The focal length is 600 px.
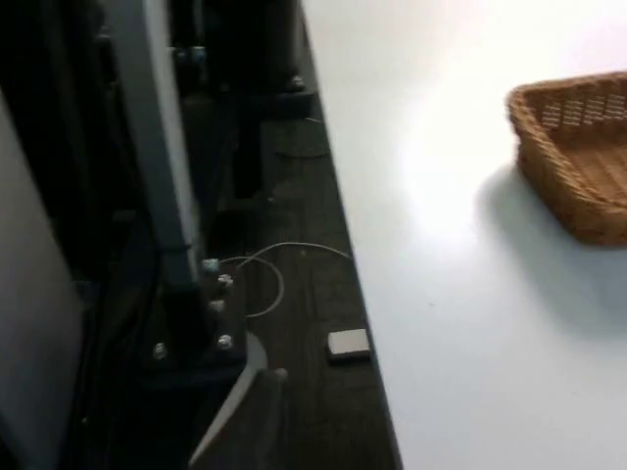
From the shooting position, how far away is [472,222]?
21.73 inches

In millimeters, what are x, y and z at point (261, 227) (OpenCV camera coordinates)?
(-139, -66, 1610)

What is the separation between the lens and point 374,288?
496 mm

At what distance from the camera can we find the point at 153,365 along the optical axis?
374 millimetres

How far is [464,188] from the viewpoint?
0.586 m

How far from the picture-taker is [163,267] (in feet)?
1.140

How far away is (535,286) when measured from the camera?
1.637ft

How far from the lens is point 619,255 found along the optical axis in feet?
1.717

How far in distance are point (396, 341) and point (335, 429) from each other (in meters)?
0.801

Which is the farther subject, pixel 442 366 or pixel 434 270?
pixel 434 270

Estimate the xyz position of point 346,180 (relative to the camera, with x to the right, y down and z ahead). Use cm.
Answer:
(3.4, -7.1, 59.2)

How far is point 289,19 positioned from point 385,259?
0.237 metres

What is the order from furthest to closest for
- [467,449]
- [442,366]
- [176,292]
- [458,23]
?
[458,23] → [442,366] → [467,449] → [176,292]

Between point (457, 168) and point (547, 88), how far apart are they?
11.4 centimetres

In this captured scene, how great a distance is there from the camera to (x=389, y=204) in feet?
1.866

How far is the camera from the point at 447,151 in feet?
2.054

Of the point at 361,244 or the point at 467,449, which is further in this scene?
the point at 361,244

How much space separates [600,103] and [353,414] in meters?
0.811

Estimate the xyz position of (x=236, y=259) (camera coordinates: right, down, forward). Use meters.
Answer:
(-0.194, 0.020, 1.525)

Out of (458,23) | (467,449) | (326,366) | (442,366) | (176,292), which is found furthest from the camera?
(326,366)

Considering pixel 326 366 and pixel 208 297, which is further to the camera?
pixel 326 366

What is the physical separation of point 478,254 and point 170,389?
0.291 m

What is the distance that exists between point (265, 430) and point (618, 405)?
0.407m
